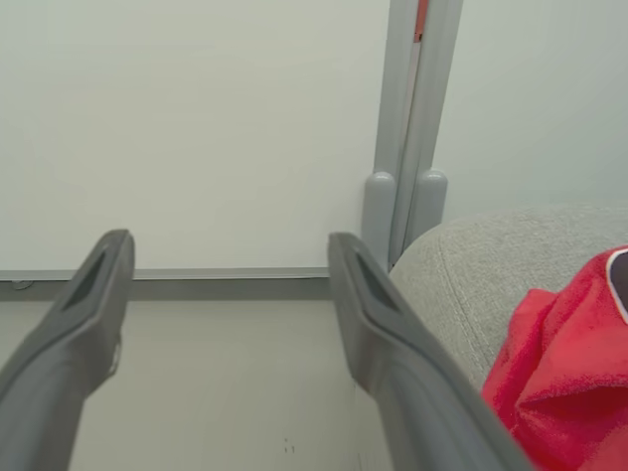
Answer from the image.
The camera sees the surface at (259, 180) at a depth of 661 millimeters.
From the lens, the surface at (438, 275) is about 357 millimeters away.
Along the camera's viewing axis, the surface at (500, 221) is 385 millimeters out.
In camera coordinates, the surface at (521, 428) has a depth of 227 millimeters.
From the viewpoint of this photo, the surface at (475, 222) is 393 millimeters away.
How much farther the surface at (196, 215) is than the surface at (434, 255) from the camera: 302 millimeters.
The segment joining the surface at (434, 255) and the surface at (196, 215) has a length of 395 millimeters.
